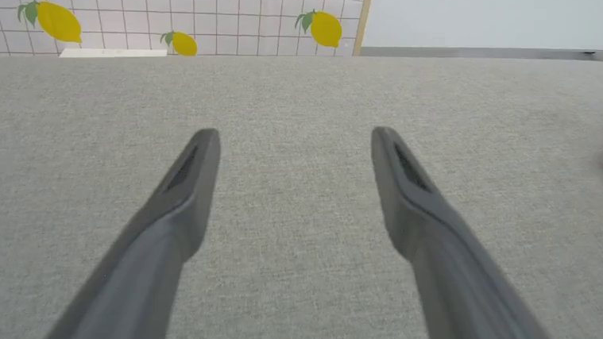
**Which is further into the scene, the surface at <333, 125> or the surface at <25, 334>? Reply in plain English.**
The surface at <333, 125> sits farther back.

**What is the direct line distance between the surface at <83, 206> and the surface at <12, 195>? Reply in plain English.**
About 4.5 centimetres, straight-line.

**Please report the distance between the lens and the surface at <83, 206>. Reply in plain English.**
Its depth is about 22.0 centimetres.

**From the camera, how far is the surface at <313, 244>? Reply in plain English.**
Roughly 22.1 centimetres.

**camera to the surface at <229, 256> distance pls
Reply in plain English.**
Around 20.9 centimetres.

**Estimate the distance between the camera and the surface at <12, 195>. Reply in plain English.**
22.0 centimetres or so.

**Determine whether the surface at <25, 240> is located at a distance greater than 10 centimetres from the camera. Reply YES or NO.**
YES.

